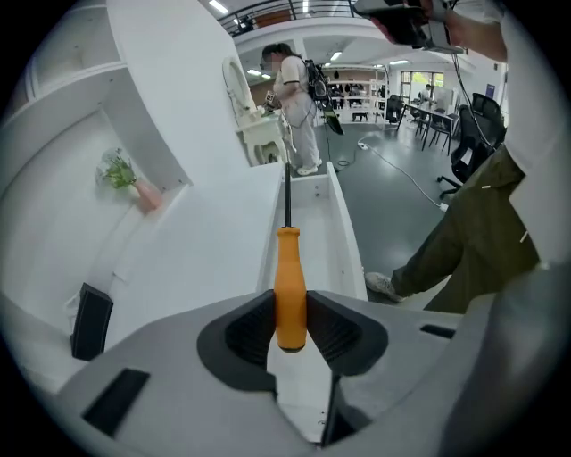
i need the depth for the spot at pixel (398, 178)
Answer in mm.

1427 mm or so.

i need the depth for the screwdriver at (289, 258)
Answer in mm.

110 mm or so.

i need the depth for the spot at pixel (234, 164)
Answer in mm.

1145 mm or so.

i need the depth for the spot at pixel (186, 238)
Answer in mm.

263 mm or so.

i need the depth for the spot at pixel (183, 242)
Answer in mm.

259 mm or so.

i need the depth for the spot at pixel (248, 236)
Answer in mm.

231 mm or so.

